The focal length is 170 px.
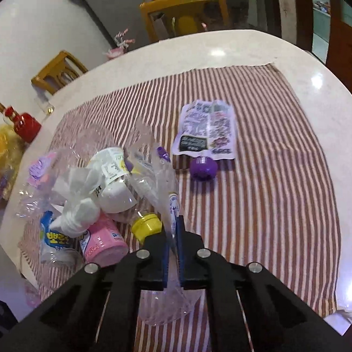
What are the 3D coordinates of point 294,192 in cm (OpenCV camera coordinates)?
(13.7, 1.9, 15.5)

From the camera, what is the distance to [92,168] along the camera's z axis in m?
0.149

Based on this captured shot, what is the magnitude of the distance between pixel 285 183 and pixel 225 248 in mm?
102

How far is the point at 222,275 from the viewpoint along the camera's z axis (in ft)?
0.199

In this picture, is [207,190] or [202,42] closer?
[207,190]

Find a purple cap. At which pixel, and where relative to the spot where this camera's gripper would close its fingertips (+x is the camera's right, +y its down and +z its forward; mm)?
(203,168), offset (31, -47, 52)

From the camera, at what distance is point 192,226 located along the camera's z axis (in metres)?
0.177

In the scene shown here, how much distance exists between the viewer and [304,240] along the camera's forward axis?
13.0 cm

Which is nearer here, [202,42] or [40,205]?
[40,205]

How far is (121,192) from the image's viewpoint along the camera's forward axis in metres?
0.154

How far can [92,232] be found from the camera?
153 mm

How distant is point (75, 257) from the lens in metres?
0.186

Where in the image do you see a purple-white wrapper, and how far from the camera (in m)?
(206, 128), 0.207 m

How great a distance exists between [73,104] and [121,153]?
449 millimetres

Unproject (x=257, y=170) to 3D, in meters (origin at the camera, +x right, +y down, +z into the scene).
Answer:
(0.097, -0.007, 0.181)

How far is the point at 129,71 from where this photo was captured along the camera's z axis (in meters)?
0.410

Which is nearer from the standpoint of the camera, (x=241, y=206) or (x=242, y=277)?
(x=242, y=277)

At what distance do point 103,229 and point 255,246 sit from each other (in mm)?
161

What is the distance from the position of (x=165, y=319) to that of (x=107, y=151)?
20.4 cm
